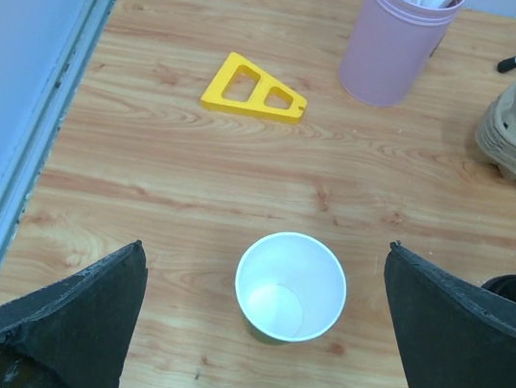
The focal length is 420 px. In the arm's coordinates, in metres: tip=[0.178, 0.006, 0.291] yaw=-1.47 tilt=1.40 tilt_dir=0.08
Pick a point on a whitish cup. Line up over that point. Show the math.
Whitish cup: at (291, 281)
Where the gripper would land: (231, 366)
Error right in the picture ≈ 0.056 m
Error up in the picture ≈ 0.078 m
Picture right, in the arm's axes = (cos(yaw), sin(yaw)) = (cos(-1.47), sin(-1.47)) = (0.101, -0.995)
Picture up, in the arm's axes = (-sin(yaw), cos(yaw)) = (0.995, 0.101)
Move = error right × picture right + error up × picture up = 0.056 × (0.101, -0.995) + 0.078 × (0.995, 0.101) = (0.083, -0.048) m
Target = tip + move = (0.178, 0.006) + (0.083, -0.048) = (0.261, -0.042) m
Distance to move = √(0.083² + (-0.048)²) = 0.096 m
Lined up already (within 0.02 m)? 0.096 ≥ 0.02, so no
